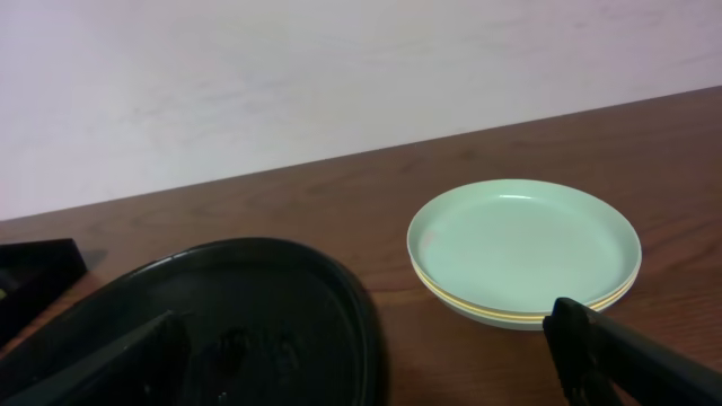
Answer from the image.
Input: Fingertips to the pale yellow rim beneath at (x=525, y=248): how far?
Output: 284 mm
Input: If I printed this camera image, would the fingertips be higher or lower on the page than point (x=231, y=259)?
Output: lower
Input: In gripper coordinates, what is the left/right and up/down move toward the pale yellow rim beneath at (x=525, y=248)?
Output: right 152 mm and down 107 mm
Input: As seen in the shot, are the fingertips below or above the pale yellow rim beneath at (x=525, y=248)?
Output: below
